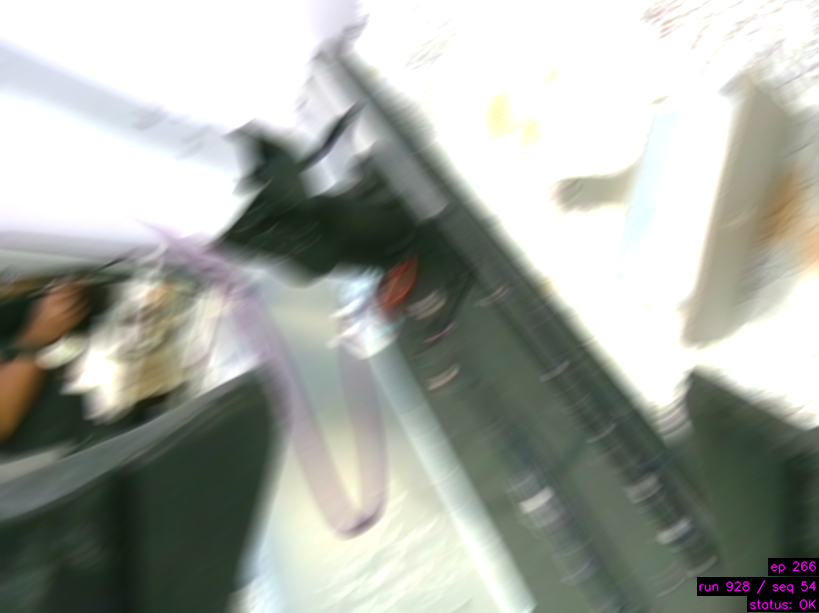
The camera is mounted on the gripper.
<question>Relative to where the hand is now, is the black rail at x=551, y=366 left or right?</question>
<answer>right</answer>
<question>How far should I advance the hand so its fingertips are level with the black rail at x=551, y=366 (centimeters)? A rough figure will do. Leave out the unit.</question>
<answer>15</answer>
